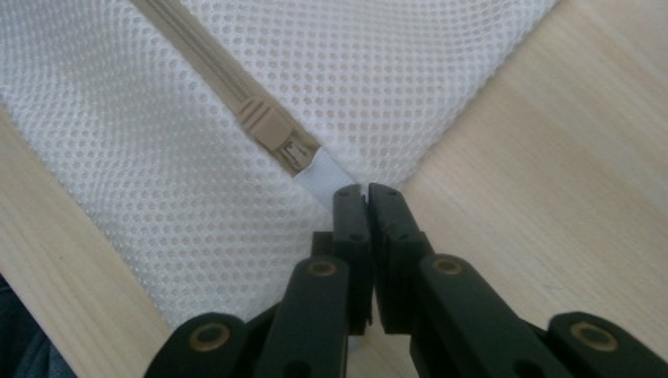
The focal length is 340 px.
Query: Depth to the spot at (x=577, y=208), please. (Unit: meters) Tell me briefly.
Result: The camera is 0.124 m from the spot at (x=577, y=208).
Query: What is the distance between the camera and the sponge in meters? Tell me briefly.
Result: I'd need a view that shows the sponge, and this one doesn't.
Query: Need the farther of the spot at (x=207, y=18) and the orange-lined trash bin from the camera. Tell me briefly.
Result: I can't see the orange-lined trash bin here.
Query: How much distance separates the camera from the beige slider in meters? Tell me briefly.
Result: Somewhere near 0.103 m.
